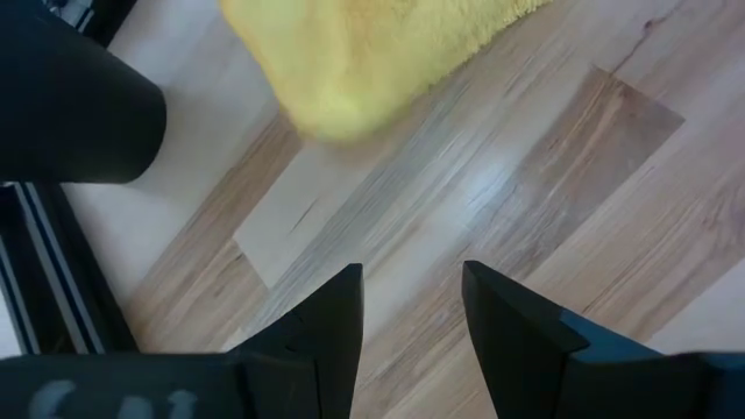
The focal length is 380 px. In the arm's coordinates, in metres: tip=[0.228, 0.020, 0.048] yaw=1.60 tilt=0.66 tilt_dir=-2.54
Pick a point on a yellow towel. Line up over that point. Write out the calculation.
Yellow towel: at (373, 47)
Where the gripper would land: (455, 281)
Offset right in the image ≈ -0.031 m
Offset up in the image ≈ 0.111 m
Image right, in the arm's axes = (cos(yaw), sin(yaw)) = (cos(1.60), sin(1.60)) = (-0.029, 1.000)
Image up, in the arm's axes = (-sin(yaw), cos(yaw)) = (-1.000, -0.029)
Move = offset right * image right + offset up * image up = -0.031 * (-0.029, 1.000) + 0.111 * (-1.000, -0.029) = (-0.110, -0.034) m
New position = tip + move = (0.228, 0.020) + (-0.110, -0.034) = (0.118, -0.014) m
Length of the move = sqrt((-0.110)^2 + (-0.034)^2) = 0.115 m
Already lined up (within 0.02 m)? 0.115 >= 0.02, so no
